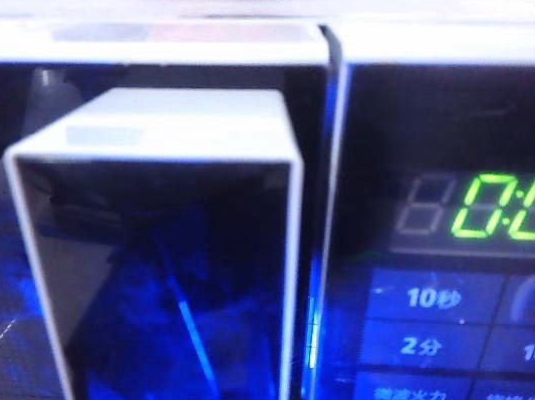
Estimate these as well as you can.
* **jaw alignment to the green display at (499, 209) (centimeters; positive means right and up):** +6.1, +3.3
* **end effector to the green display at (499, 209) axial (centimeters):** 1.6
* **the door handle at (163, 265) from gripper fingertips (centimeters):** 4.9
